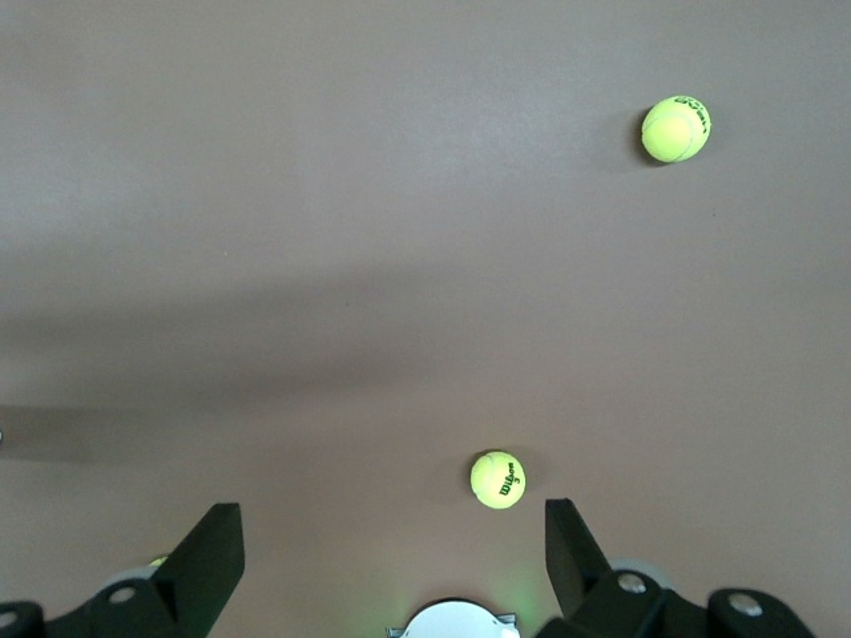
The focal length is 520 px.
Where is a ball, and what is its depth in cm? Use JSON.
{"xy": [674, 129], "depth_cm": 52.8}
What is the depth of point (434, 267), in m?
0.61
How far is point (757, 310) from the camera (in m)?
0.63
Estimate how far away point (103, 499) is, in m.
0.69
